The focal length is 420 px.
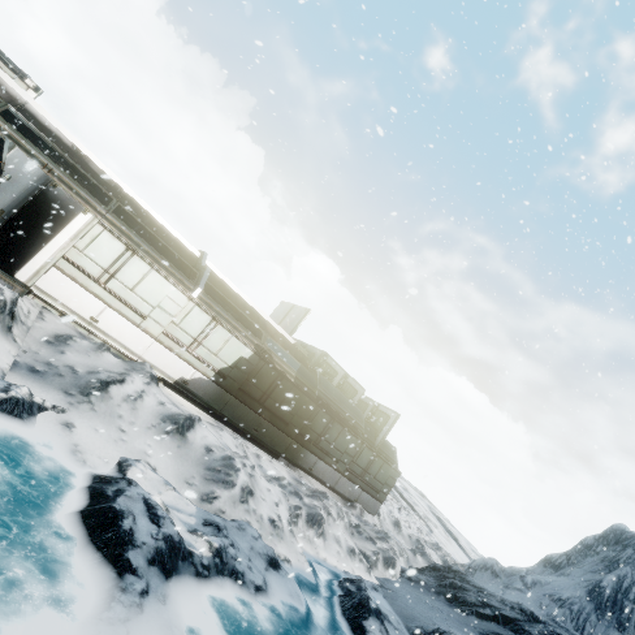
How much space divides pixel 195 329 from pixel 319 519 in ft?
24.5

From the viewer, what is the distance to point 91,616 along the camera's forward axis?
4.51m

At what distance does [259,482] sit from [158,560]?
19.7 ft

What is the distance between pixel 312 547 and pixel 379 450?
942cm

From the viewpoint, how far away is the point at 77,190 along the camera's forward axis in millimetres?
12751

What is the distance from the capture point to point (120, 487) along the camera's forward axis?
6.84 m

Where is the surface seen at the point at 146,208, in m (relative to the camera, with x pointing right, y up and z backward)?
(-6.48, 4.14, -16.19)

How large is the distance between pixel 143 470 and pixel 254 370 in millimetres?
7865

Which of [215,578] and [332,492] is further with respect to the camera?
[332,492]

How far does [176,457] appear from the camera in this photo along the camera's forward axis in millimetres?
10074

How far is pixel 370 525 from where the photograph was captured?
19776 mm

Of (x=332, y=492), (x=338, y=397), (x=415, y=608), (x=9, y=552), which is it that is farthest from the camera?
(x=332, y=492)

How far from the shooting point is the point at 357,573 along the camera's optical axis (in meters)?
13.5

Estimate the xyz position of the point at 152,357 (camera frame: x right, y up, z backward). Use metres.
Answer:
(-5.45, -1.33, -14.22)

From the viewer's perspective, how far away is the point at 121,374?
35.4 feet

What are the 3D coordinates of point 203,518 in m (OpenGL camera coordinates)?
(-2.21, -3.95, -8.36)

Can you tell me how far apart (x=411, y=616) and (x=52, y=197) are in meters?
16.2

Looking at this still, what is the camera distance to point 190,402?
597 inches

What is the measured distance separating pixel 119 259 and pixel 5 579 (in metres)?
10.2

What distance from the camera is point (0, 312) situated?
9241mm

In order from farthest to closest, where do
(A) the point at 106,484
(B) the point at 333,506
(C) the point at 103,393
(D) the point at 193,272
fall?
1. (D) the point at 193,272
2. (B) the point at 333,506
3. (C) the point at 103,393
4. (A) the point at 106,484

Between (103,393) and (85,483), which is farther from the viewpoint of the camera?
(103,393)
